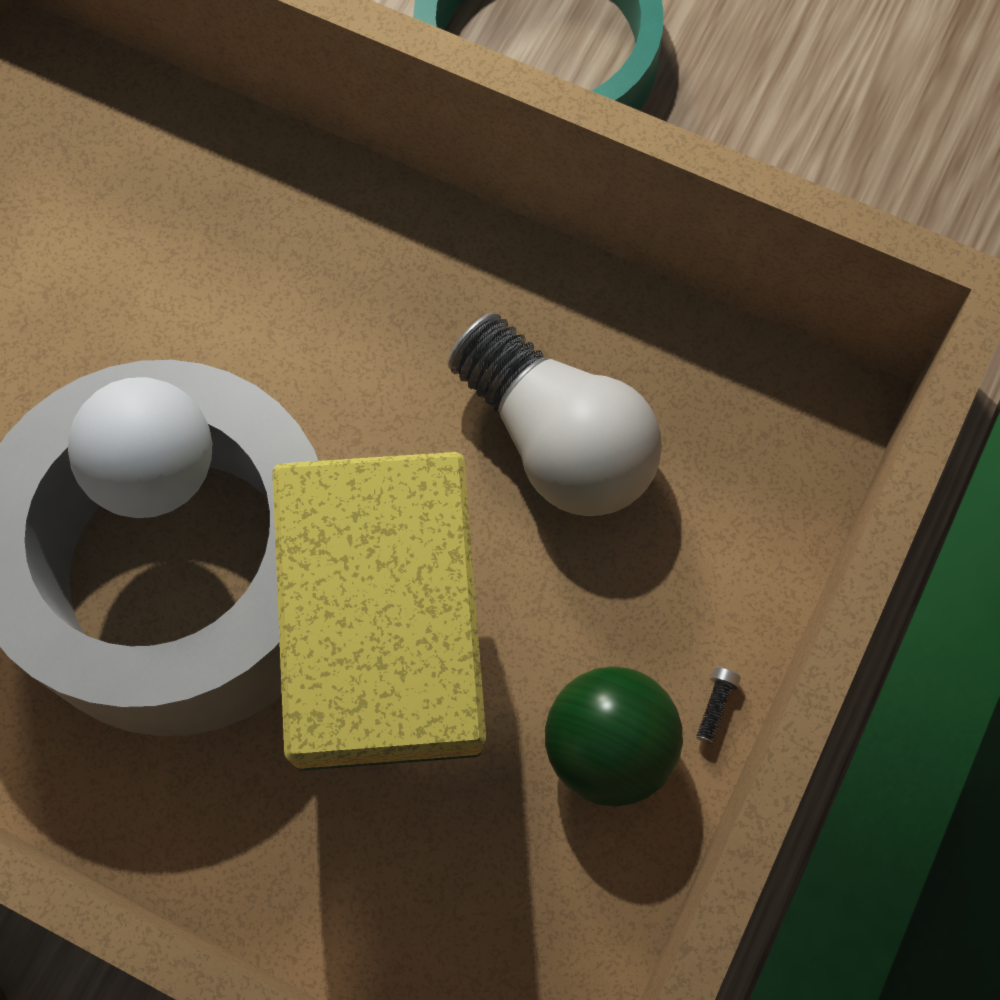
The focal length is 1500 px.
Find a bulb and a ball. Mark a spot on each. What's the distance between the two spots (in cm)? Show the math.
Bulb: pixel (562, 420), depth ~ 47.6 cm
Ball: pixel (140, 447), depth ~ 43.7 cm
Difference across the image ~ 12.5 cm
Depth difference = 47.6 - 43.7 = 3.9 cm
Distance = sqrt(difference across the image**2 + depth difference**2) = sqrt(12.5**2 + 3.9**2) = 13.1 cm
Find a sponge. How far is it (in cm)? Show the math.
Location: (377, 612)
Edges: (366, 458), (386, 763)
Size in the image = sqrt((386 - 366)**2 + (763 - 458)**2) = 306 px
Real size ~ 8.7 cm
Depth = focal length * real size / size in the image = 1500 * 8.7 / 306 = 42.6 cm
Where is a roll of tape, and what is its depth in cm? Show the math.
Location: (52, 526)
Edges: (116, 726), (173, 360)
Size in the image = sqrt((173 - 116)**2 + (726 - 360)**2) = 370 px
Real size ~ 11.8 cm
Depth = focal length * real size / size in the image = 1500 * 11.8 / 370 = 47.8 cm
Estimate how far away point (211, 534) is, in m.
0.512
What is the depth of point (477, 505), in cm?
51.4
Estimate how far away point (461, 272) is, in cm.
54.4
